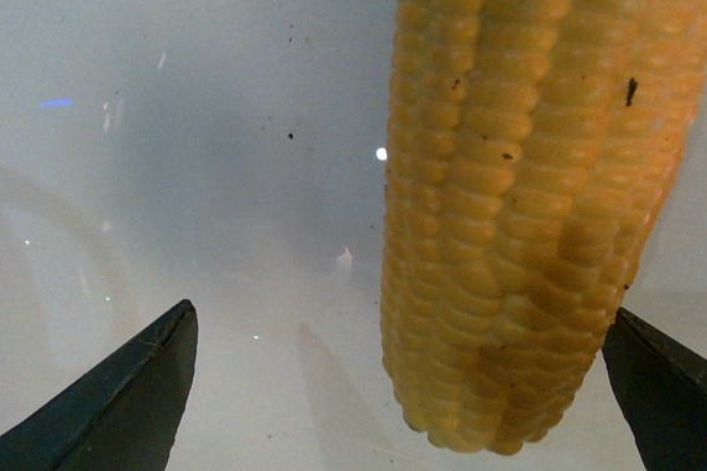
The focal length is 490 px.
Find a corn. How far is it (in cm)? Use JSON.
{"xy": [560, 32], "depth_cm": 5.8}
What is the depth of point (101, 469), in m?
0.069
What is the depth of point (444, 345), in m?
0.080
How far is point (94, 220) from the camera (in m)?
0.137
